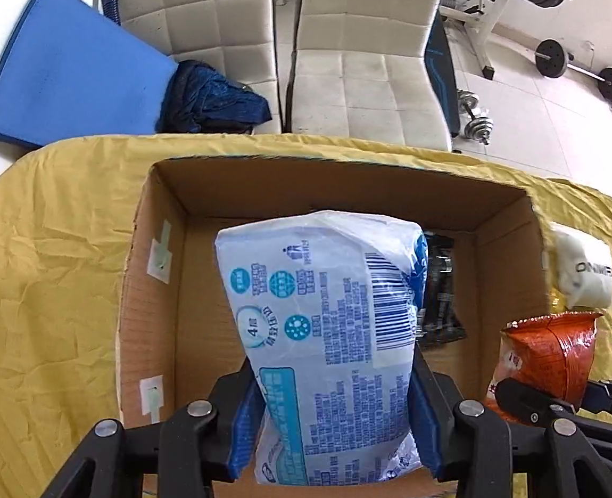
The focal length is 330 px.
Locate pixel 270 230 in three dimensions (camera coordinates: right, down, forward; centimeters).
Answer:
(-1.0, -0.5, 8.9)

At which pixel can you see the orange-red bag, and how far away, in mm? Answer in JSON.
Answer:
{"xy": [551, 351], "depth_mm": 116}

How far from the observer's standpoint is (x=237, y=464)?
6.4cm

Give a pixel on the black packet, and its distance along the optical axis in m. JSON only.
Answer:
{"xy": [443, 292], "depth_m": 0.285}

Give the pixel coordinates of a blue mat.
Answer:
(76,68)

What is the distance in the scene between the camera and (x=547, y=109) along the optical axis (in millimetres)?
1411

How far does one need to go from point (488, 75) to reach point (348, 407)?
1952 mm

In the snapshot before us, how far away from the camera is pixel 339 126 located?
2.425ft

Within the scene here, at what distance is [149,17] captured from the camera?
54.3cm

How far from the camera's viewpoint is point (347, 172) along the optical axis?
244 millimetres

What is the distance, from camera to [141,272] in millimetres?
224

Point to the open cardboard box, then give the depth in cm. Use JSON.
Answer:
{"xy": [149, 283], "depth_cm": 23.7}

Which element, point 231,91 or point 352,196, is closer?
point 352,196

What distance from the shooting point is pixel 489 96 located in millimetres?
1379

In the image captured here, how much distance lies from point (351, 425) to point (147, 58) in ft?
2.47

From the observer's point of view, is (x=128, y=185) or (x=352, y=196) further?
(x=128, y=185)

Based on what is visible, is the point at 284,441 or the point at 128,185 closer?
the point at 284,441

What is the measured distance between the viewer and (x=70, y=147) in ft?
1.17

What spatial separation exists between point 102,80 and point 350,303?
638mm

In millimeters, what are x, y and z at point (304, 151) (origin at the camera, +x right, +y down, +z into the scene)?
(-3, -109, 354)

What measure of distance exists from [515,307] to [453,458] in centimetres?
25.3
